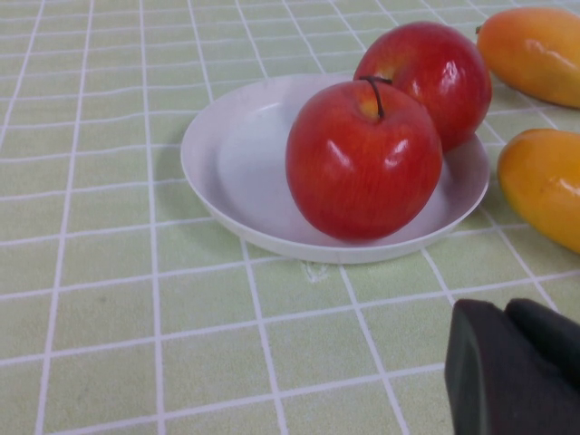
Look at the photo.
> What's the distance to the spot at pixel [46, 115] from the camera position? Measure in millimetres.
399 millimetres
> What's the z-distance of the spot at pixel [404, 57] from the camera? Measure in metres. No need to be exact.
0.31 metres
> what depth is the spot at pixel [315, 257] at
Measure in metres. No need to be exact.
0.28 metres
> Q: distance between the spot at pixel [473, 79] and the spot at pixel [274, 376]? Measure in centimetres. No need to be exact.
20 centimetres
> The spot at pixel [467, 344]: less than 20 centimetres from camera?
Yes
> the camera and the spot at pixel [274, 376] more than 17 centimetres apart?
Yes
